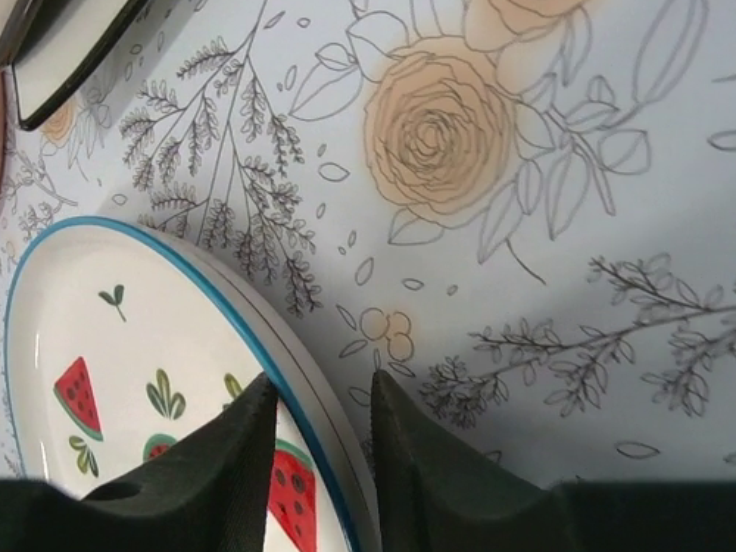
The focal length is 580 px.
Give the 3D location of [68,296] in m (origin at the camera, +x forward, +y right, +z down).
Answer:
(0.227, -0.122, 0.008)

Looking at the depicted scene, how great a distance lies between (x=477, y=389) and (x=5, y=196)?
0.846 feet

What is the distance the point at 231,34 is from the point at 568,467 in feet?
0.478

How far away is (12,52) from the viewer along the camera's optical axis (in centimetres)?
19.1

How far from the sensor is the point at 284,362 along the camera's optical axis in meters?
0.148

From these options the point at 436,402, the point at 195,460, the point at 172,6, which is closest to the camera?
the point at 195,460

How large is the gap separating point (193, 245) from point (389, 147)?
0.085 meters

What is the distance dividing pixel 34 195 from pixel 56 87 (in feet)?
0.312

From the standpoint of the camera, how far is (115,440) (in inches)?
8.94

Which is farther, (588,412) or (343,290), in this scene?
(343,290)

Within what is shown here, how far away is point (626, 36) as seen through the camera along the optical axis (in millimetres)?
110

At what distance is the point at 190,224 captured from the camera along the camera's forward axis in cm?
19.4

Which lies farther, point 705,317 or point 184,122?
point 184,122

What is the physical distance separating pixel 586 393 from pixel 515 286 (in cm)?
2.7

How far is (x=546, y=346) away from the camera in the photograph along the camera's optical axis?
0.128 meters

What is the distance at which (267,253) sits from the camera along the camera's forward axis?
0.574 feet

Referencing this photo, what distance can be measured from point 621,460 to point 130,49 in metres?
0.193

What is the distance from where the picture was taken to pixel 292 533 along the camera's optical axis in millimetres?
168

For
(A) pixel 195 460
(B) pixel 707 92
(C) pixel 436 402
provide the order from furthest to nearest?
(C) pixel 436 402 → (B) pixel 707 92 → (A) pixel 195 460

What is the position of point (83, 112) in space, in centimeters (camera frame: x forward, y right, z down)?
(22.2, -11.1, -6.4)

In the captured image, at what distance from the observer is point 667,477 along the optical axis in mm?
118

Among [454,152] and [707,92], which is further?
[454,152]

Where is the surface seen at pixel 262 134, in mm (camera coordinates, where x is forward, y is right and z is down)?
(167, -30, -41)
